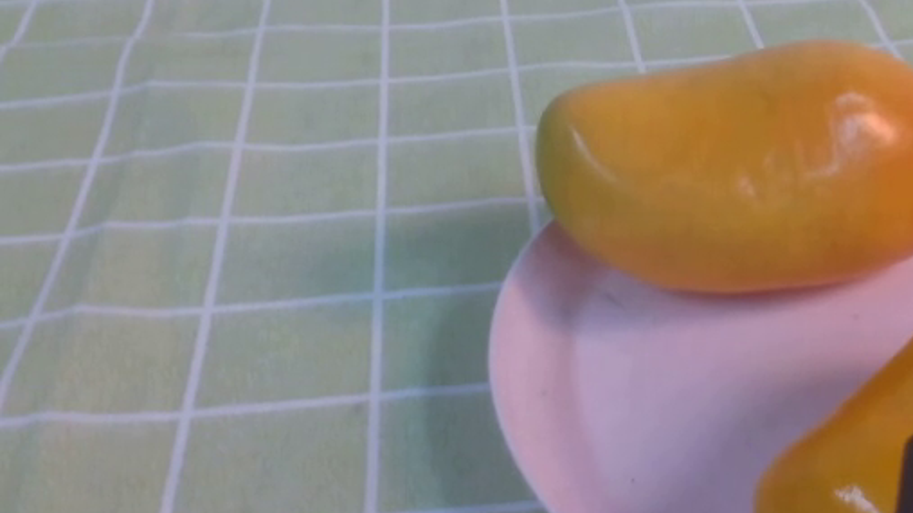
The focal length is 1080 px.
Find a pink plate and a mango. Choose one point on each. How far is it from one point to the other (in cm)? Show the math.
Pink plate: pixel (645, 404), depth ~ 27.9 cm
Mango: pixel (798, 162), depth ~ 26.5 cm
Offset in the image plane ~ 7.1 cm
Depth offset = 27.9 - 26.5 = 1.4 cm
Straight-line distance = sqrt(offset in the image plane**2 + depth offset**2) = sqrt(7.1**2 + 1.4**2) = 7.2 cm
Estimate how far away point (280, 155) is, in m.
0.37
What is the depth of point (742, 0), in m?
0.44
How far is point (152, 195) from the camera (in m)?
0.35
